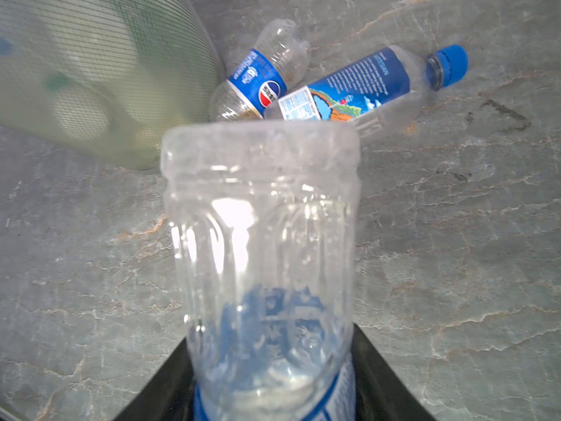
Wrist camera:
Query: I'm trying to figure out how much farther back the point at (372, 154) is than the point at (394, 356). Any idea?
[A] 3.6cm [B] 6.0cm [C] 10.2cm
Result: A
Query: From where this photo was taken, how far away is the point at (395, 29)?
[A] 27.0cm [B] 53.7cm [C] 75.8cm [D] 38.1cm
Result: A
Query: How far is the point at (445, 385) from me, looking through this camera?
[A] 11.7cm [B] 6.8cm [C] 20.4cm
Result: C
